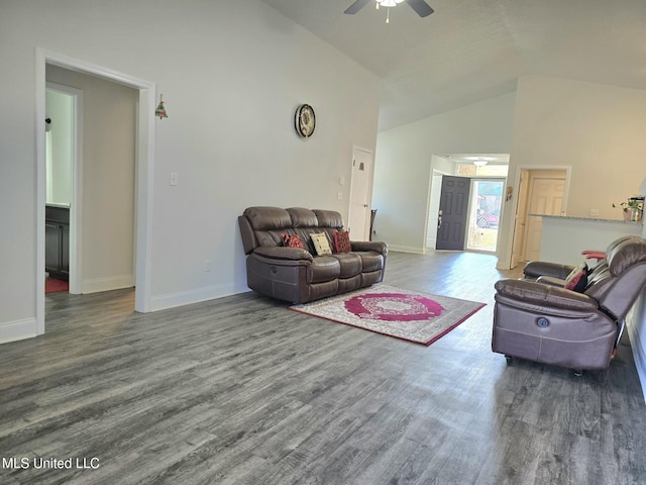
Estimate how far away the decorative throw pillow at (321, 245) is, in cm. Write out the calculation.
Opposite edges: (317, 233), (325, 254)
Physical size ~ 28.7 cm
Size in the image = sqrt((325 - 317)**2 + (254 - 233)**2) = 22 px
Focal length ~ 410 px
Depth = focal length * physical size / size in the image = 410 * 28.7 / 22 = 534.9 cm
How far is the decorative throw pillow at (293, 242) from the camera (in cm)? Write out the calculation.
Opposite edges: (281, 241), (302, 243)
Physical size ~ 24.7 cm
Size in the image = sqrt((302 - 281)**2 + (243 - 241)**2) = 21 px
Depth = focal length * physical size / size in the image = 410 * 24.7 / 21 = 482.2 cm
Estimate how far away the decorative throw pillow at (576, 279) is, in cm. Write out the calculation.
Opposite edges: (584, 263), (576, 292)
Physical size ~ 22.5 cm
Size in the image = sqrt((584 - 576)**2 + (292 - 263)**2) = 30 px
Depth = focal length * physical size / size in the image = 410 * 22.5 / 30 = 307.5 cm
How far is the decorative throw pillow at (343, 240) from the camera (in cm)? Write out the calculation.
Opposite edges: (342, 229), (342, 253)
Physical size ~ 31.4 cm
Size in the image = 253 - 229 = 24 px
Depth = focal length * physical size / size in the image = 410 * 31.4 / 24 = 536.4 cm
